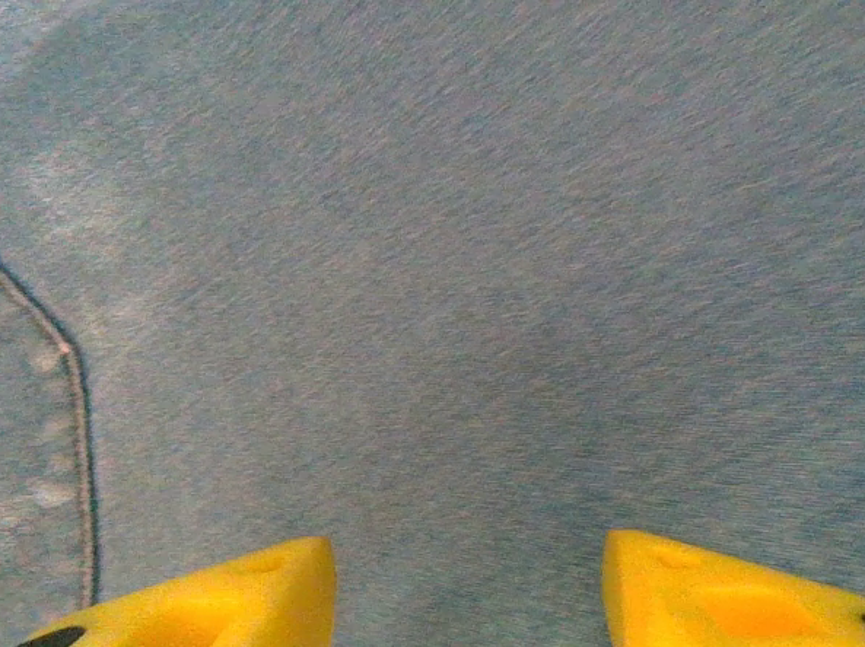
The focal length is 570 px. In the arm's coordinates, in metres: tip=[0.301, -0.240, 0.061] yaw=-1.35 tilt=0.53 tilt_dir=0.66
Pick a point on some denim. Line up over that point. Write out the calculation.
Denim: at (463, 287)
Spot straight below the gripper: (499, 515)
Offset right in the image ≈ -0.007 m
Offset up in the image ≈ 0.050 m
Image right, in the arm's axes = (cos(yaw), sin(yaw)) = (cos(-1.35), sin(-1.35)) = (0.219, -0.976)
Image up, in the arm's axes = (-sin(yaw), cos(yaw)) = (0.976, 0.219)
Move = offset right × image right + offset up × image up = -0.007 × (0.219, -0.976) + 0.050 × (0.976, 0.219) = (0.047, 0.018) m
Target = tip + move = (0.301, -0.240) + (0.047, 0.018) = (0.348, -0.222) m
Distance to move = √(0.047² + 0.018²) = 0.050 m
Lined up to begin with (within 0.02 m)? 0.050 ≥ 0.02, so no
